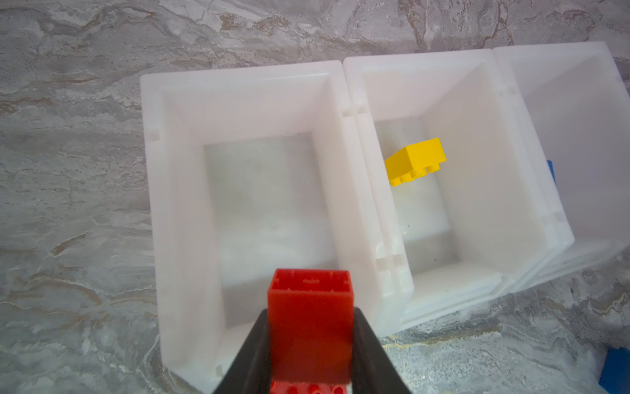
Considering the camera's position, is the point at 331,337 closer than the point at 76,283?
Yes

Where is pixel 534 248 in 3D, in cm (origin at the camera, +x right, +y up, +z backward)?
(15.2, -3.6, -15.2)

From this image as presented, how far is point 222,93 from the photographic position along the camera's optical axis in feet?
0.45

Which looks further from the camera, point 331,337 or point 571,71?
point 571,71

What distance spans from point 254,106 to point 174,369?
5.80 inches

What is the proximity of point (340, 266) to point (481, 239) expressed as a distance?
123 millimetres

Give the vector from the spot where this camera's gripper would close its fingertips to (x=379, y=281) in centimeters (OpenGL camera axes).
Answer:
(3.8, 0.5, -2.9)

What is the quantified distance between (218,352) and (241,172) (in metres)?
0.13

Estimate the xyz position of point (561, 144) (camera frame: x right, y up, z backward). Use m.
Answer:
(0.246, 0.045, -0.219)

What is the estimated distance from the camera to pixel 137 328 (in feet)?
0.55

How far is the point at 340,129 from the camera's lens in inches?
5.46

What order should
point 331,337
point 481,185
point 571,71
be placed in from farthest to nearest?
point 571,71
point 481,185
point 331,337

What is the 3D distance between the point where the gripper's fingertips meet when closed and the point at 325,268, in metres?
0.10

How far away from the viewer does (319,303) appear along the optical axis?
0.258 feet

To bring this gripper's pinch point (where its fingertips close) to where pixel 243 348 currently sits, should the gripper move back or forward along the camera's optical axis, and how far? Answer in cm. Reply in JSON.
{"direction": "back", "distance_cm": 2.3}

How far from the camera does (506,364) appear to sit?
0.680 ft

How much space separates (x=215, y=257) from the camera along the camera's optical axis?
0.581 feet

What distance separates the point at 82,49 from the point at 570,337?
534mm

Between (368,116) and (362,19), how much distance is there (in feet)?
0.60

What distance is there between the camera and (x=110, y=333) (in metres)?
0.17

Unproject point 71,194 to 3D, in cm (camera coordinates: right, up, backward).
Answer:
(-19.4, -0.1, -17.7)

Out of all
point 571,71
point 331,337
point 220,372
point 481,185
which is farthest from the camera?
point 571,71

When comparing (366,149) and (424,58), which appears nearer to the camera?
(366,149)

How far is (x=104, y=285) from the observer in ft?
0.56

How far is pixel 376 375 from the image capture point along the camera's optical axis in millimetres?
61

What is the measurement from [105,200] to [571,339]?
45.1 centimetres

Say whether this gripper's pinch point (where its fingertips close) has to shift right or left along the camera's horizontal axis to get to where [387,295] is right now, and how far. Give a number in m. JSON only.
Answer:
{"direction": "right", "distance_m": 0.042}
